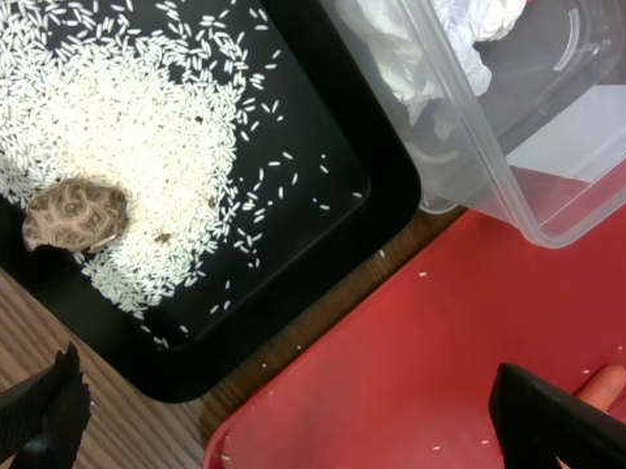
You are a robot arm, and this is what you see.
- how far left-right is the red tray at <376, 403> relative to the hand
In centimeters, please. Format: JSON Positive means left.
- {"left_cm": -6.5}
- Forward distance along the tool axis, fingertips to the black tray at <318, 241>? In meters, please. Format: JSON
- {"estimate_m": 0.166}
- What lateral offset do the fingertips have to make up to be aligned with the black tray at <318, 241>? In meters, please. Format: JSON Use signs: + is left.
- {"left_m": -0.019}
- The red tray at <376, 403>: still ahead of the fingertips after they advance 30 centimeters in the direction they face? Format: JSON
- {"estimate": false}
